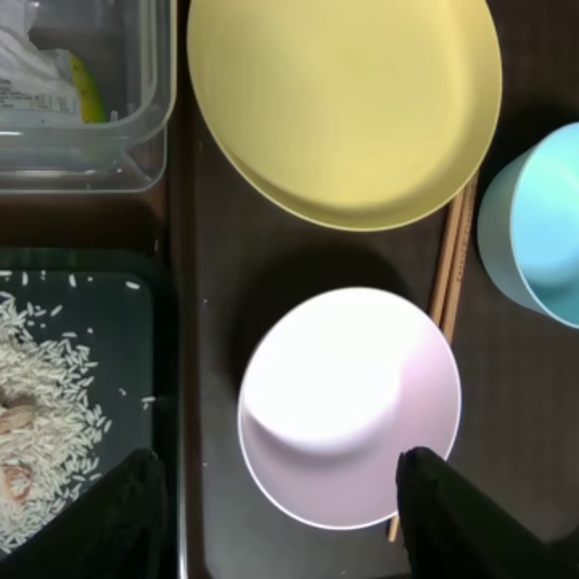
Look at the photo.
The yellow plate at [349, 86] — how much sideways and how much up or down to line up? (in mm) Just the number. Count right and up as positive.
[42, 46]
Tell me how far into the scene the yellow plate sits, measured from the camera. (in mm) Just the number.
303
